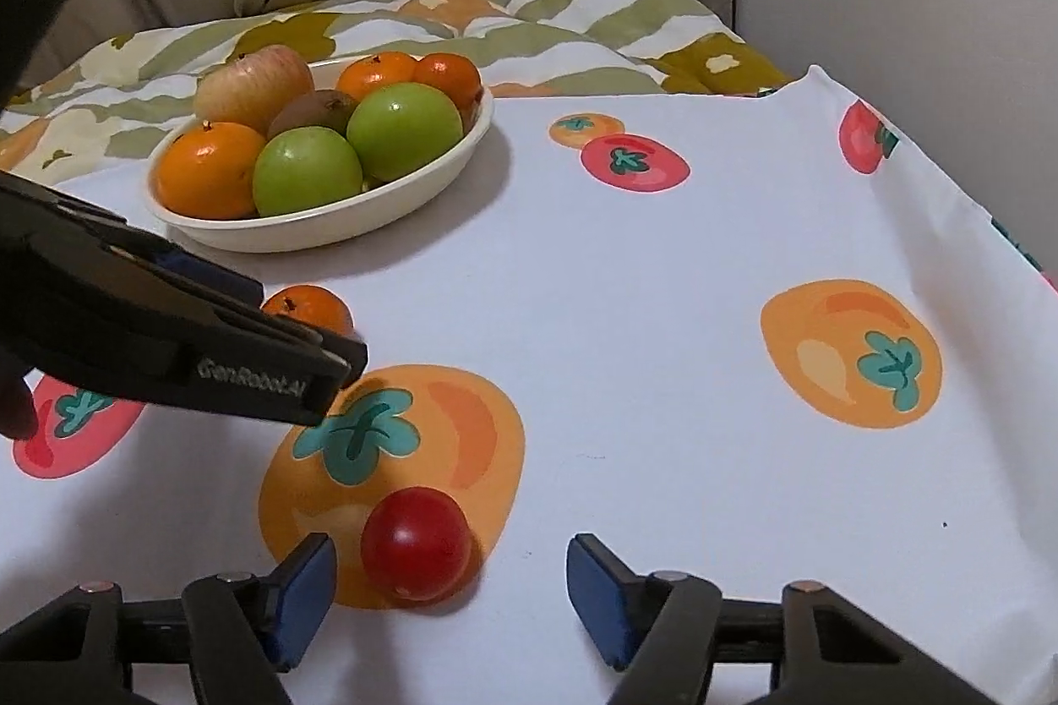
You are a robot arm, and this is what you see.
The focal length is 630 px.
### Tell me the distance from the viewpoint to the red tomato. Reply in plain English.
Its depth is about 17.0 centimeters.

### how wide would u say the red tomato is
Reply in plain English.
3.4 centimeters wide.

